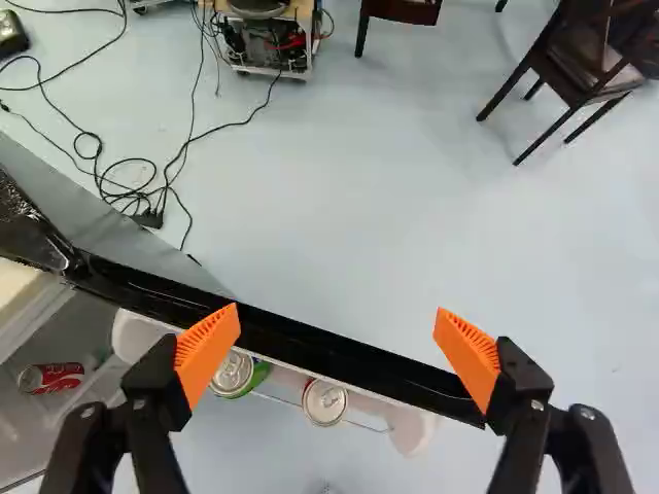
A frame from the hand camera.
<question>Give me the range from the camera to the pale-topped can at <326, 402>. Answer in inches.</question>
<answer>11.3 inches</answer>
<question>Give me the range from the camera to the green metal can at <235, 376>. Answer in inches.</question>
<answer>10.7 inches</answer>
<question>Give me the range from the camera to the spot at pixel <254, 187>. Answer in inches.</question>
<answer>47.7 inches</answer>
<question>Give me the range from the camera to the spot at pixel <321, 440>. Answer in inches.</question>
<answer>35.3 inches</answer>
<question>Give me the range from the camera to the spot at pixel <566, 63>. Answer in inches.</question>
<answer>38.5 inches</answer>
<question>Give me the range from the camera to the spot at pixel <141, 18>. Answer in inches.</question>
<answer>60.1 inches</answer>
